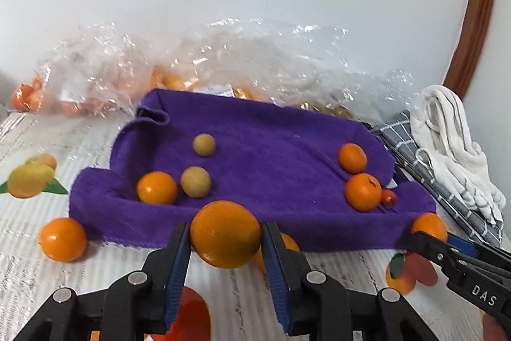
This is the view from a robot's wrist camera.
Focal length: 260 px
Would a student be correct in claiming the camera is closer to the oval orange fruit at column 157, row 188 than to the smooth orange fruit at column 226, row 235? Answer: no
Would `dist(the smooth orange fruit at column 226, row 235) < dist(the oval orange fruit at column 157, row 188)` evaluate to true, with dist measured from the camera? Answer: yes
